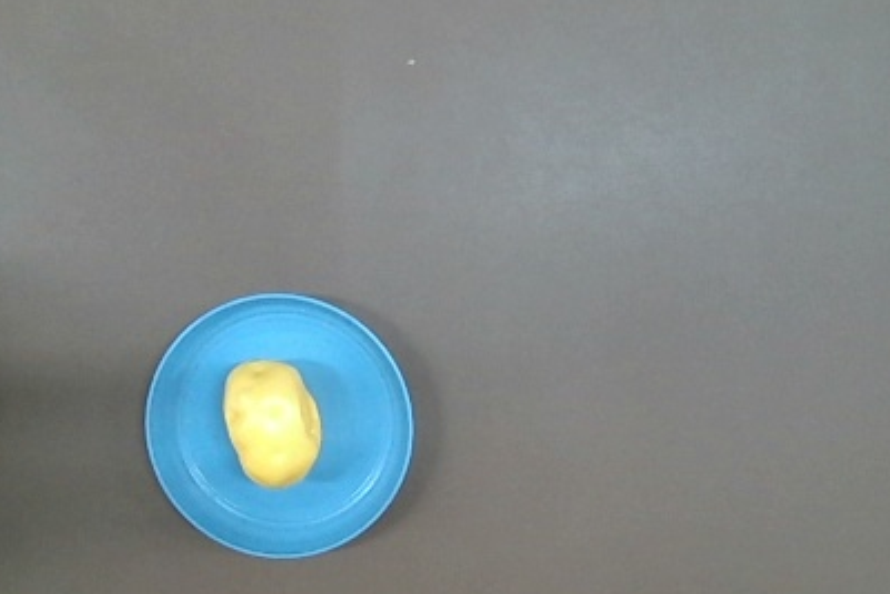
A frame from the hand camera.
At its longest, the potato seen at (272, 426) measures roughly 0.09m.
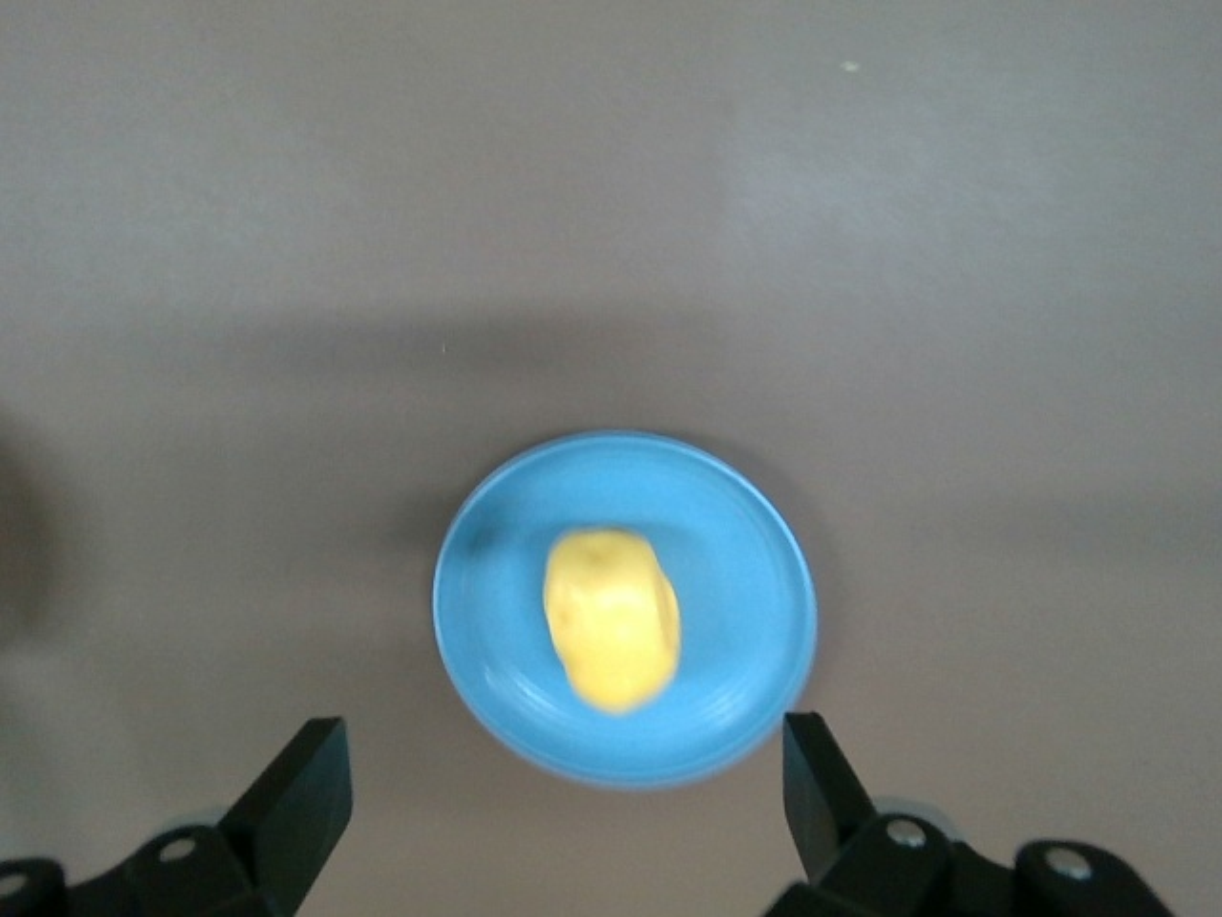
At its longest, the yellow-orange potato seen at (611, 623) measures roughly 0.09m.
